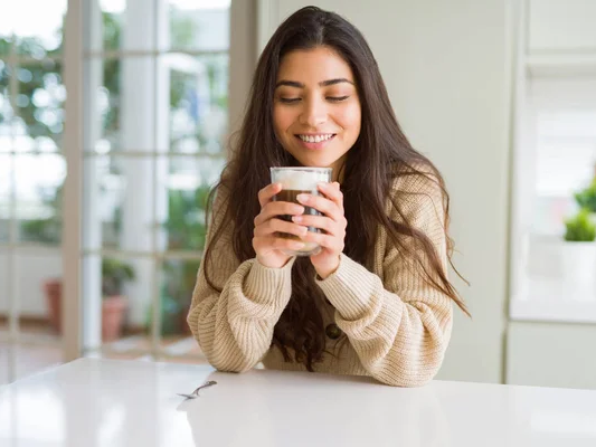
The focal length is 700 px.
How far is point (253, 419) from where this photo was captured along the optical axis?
3.40 feet

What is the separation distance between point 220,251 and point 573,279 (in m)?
1.44

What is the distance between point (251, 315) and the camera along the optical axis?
4.42 ft

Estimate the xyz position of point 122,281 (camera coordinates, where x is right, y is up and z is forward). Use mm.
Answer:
(-1565, -513, 6226)

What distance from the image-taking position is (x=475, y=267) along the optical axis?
2.24m

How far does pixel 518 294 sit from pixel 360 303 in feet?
3.92

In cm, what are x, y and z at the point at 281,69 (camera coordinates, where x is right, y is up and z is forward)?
(-4, 34, 153)

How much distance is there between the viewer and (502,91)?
222cm

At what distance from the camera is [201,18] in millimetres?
5920

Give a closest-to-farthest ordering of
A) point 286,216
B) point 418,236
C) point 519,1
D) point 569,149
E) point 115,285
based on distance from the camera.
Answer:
point 286,216
point 418,236
point 519,1
point 569,149
point 115,285

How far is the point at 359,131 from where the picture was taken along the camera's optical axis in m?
1.56

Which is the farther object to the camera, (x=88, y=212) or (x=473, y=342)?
(x=88, y=212)

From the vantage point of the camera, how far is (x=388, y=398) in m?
1.17

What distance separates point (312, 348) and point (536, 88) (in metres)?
1.69

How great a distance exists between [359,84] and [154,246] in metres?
1.79

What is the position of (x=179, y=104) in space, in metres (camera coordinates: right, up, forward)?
(-0.95, 0.96, 5.60)

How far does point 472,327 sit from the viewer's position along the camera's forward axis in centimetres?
226

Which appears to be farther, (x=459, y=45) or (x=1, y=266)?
(x=1, y=266)

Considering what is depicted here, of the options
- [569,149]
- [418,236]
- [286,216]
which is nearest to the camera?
[286,216]

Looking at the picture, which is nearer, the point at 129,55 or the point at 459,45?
the point at 459,45

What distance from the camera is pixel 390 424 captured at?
102 centimetres

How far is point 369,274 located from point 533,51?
4.39 ft

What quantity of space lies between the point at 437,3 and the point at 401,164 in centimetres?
90
